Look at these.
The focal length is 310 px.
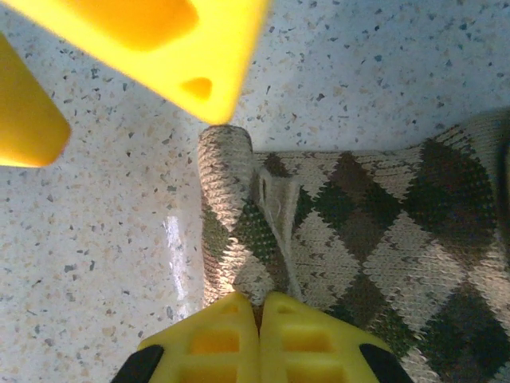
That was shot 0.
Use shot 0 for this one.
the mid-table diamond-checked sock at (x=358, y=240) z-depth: 102 mm.
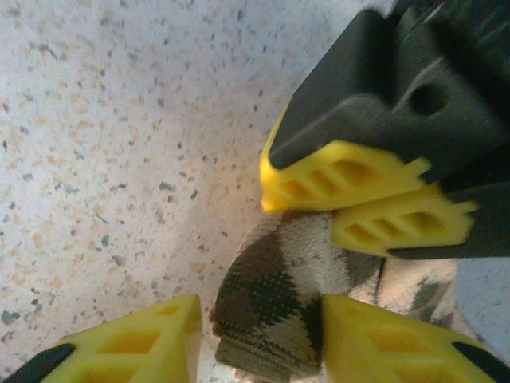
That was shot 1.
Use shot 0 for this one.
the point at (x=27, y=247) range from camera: 132 mm.
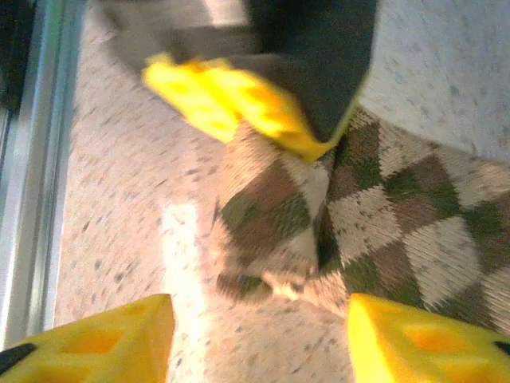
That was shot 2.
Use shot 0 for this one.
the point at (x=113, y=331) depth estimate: 120 mm.
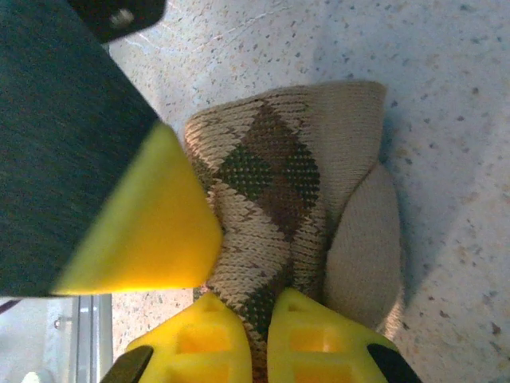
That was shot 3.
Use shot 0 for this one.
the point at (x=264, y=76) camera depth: 126 mm.
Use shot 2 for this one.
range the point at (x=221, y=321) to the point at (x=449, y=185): 105 mm.
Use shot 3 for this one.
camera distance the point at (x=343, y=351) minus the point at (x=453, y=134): -30 mm.
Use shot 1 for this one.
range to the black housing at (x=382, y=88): 57 mm.
